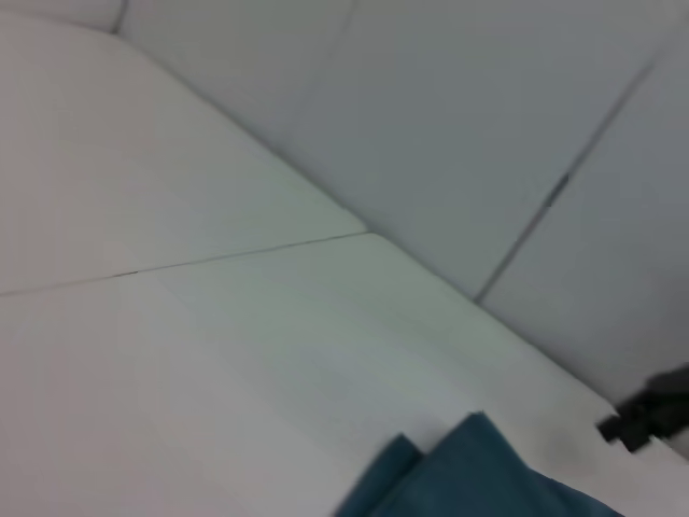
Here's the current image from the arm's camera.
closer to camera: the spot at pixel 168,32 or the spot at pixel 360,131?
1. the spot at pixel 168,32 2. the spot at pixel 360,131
2

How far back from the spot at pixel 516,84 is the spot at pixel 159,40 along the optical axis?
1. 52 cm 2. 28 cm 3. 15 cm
2

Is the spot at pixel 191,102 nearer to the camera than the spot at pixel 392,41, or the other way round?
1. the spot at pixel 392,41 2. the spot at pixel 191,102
1

